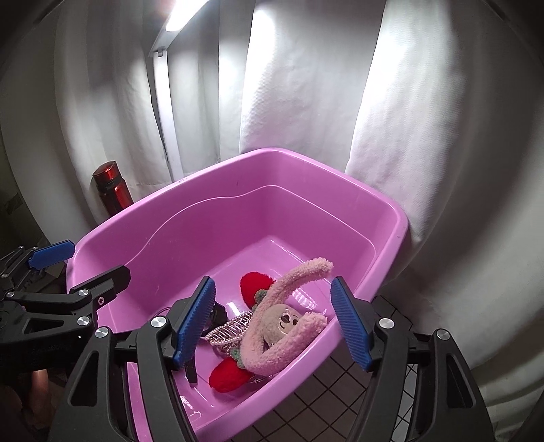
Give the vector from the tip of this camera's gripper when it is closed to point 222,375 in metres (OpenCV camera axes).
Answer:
(-0.063, 0.138, 0.079)

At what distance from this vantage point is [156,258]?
10.47 inches

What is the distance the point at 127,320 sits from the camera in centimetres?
21.5

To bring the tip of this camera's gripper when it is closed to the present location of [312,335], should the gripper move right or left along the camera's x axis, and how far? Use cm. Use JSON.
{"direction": "right", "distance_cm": 3.1}

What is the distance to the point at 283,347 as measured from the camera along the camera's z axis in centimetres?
16.4

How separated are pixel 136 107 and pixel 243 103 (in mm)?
251

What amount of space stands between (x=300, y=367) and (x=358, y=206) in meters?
0.217

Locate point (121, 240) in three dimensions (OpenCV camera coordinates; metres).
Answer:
(-0.190, 0.010, 0.213)

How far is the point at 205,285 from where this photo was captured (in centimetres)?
10.6

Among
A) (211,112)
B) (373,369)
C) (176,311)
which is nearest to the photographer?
(373,369)

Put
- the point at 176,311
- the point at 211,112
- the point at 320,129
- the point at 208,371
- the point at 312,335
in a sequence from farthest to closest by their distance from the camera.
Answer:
the point at 211,112, the point at 320,129, the point at 208,371, the point at 312,335, the point at 176,311

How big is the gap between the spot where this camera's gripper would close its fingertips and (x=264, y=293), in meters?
0.176

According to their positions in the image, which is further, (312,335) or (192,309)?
(312,335)

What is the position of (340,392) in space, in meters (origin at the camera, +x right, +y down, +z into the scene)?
(0.097, 0.231, 0.225)

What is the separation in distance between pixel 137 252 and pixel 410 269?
404 mm

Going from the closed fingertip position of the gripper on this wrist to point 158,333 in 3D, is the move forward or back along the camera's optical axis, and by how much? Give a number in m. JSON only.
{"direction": "back", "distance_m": 0.063}

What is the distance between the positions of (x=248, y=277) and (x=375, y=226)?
0.206 metres

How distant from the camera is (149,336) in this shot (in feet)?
0.208

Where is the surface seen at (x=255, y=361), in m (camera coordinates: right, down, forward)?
(-0.017, 0.130, 0.182)

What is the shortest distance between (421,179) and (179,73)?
468mm

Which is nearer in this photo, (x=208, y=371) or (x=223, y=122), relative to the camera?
(x=208, y=371)

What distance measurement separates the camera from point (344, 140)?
0.295m

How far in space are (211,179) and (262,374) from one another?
0.255 metres

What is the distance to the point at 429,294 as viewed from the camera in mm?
253

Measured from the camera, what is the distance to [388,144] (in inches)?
7.69

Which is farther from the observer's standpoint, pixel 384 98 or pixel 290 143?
pixel 290 143

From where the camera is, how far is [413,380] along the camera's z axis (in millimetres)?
218
